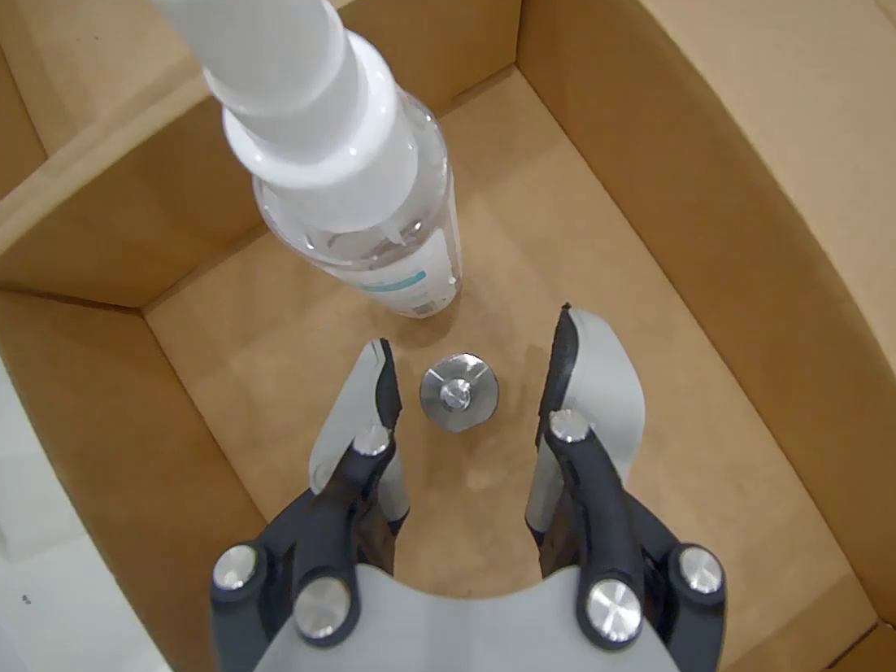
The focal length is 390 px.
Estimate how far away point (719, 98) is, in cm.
10.5
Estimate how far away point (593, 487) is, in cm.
7.6
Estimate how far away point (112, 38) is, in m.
0.177
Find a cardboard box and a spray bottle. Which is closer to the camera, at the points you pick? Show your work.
Cardboard box: pixel (712, 253), depth: about 14.0 cm
Spray bottle: pixel (369, 226), depth: about 7.2 cm
Compare the depths: 7.2 < 14.0
Closer: spray bottle
